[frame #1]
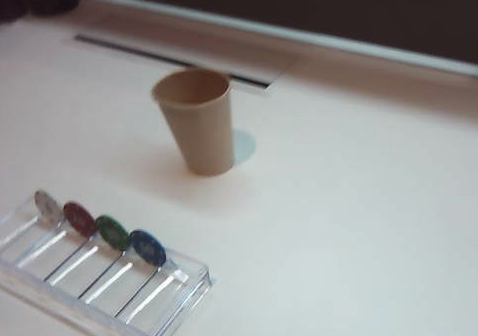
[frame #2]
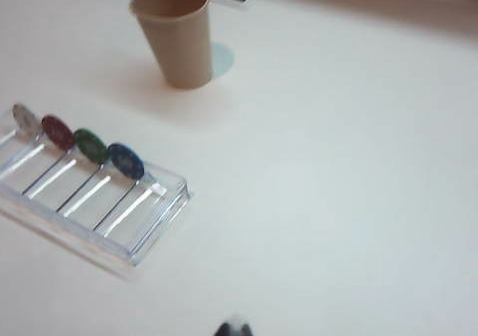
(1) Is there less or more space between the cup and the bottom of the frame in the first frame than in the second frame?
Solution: Less
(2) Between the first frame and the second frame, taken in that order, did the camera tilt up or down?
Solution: Down
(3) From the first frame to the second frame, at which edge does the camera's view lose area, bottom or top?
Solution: Top
